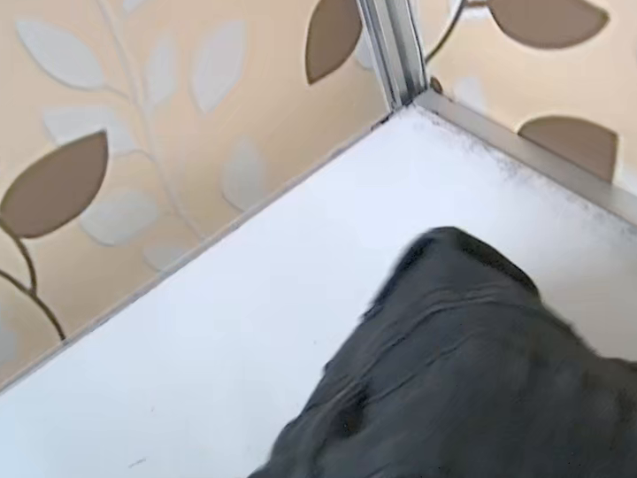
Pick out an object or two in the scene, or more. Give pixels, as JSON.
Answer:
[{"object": "cloth", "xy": [507, 454]}]

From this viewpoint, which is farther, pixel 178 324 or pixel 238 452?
pixel 178 324

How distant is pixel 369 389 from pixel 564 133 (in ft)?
0.98

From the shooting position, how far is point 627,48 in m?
0.36

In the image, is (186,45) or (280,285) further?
(186,45)

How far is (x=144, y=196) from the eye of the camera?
538 mm

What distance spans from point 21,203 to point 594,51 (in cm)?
43.7

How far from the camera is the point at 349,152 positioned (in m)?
0.52

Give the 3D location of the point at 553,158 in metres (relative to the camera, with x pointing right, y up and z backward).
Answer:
(0.177, 0.055, -0.458)

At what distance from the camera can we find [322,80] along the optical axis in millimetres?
573

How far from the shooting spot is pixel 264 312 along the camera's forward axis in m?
0.43

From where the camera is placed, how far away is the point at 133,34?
1.563 feet

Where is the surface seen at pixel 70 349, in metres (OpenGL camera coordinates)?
(-0.199, -0.084, -0.470)

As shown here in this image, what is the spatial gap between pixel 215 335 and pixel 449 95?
0.966 ft

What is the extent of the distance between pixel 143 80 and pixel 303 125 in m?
0.16

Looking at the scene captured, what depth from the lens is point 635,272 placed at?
14.02 inches

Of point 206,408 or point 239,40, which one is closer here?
point 206,408

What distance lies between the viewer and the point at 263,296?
0.44 m
